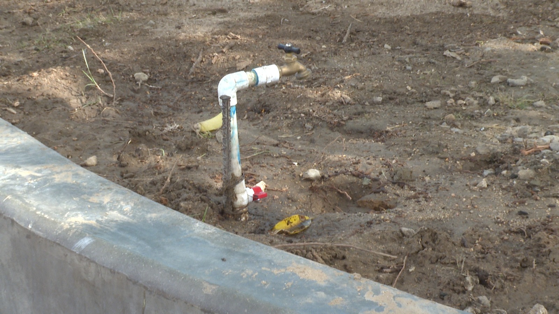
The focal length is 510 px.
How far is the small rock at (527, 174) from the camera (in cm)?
288.3
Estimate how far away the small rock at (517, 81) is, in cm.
430.9
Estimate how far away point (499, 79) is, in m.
4.40
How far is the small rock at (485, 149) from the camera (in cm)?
329.3
